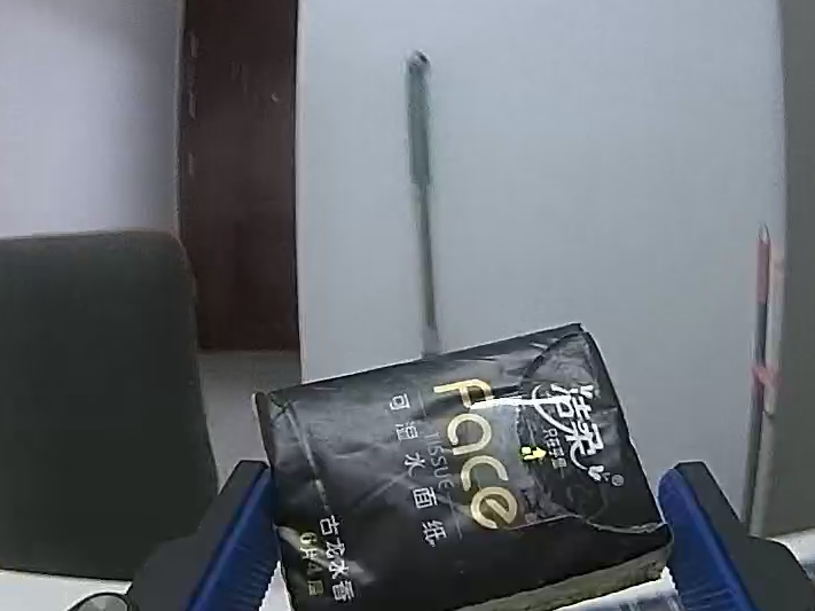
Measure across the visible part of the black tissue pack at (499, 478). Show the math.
True span ~ 6.2 cm
Opposite edges: (277, 535), (633, 445)
Span in pixels = sqrt((633 - 277)**2 + (535 - 445)**2) = 367 px
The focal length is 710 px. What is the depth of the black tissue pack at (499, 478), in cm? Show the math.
Depth = focal length * true span / span in pixels = 710 * 6.2 / 367 = 12.0 cm
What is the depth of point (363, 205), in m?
1.291
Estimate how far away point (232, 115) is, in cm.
376.4
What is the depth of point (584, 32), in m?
1.271
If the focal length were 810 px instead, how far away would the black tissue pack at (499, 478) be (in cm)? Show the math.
Depth = focal length * true span / span in pixels = 810 * 6.2 / 367 = 13.7 cm
